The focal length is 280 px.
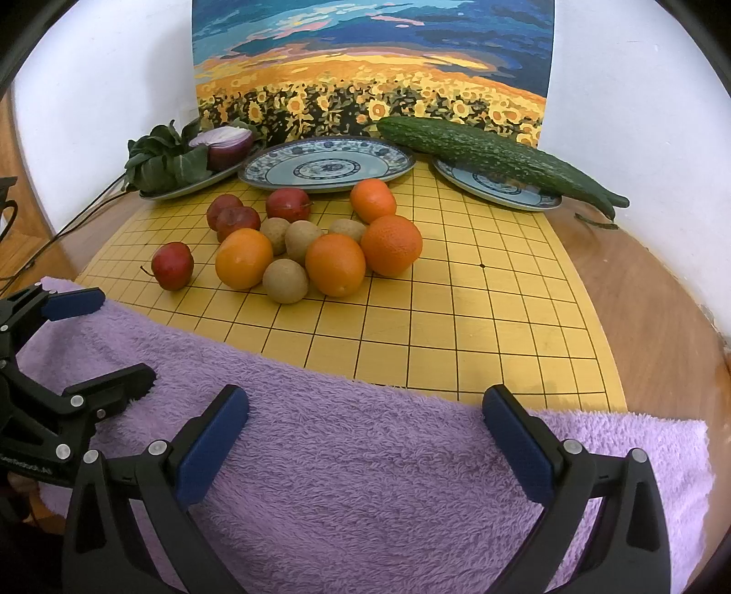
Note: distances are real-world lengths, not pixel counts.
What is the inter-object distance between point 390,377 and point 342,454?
0.04 m

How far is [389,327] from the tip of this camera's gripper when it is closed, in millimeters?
30

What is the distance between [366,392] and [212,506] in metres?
0.08

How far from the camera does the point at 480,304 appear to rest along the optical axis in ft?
0.49

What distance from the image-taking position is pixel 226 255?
14.0 centimetres

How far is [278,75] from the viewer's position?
10.27 inches

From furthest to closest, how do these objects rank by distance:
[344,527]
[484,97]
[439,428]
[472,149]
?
[484,97] > [472,149] > [439,428] > [344,527]

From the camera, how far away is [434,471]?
8.8 cm

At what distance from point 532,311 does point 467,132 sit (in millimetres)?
201

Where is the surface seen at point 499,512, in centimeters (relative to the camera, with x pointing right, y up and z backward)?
(4.9, -7.6, -7.5)

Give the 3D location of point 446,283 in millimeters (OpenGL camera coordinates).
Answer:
(47, 14, -161)

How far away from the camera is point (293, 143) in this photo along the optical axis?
295mm

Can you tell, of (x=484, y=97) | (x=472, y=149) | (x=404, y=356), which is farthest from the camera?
(x=484, y=97)

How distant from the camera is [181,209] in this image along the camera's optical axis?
234 mm

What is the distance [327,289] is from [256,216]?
8.3cm

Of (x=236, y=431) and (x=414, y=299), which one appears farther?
(x=414, y=299)

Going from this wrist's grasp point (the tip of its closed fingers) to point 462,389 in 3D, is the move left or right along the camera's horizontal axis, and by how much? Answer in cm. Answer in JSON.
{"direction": "right", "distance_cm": 4.1}

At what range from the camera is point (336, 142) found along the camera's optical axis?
1.002 ft

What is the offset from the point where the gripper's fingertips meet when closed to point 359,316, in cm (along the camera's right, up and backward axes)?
(-0.4, 3.1, -1.4)

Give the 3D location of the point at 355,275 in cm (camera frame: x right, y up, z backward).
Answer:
(-0.5, 1.5, -13.8)

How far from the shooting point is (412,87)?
26.4 cm

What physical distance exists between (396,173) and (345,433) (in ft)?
0.64

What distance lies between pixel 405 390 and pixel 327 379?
0.03 m

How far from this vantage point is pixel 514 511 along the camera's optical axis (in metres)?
0.07

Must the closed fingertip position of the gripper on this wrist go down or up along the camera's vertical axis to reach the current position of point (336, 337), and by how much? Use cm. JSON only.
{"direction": "up", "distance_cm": 2.1}

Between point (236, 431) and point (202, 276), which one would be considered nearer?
point (236, 431)

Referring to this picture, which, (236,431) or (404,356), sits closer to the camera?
(236,431)
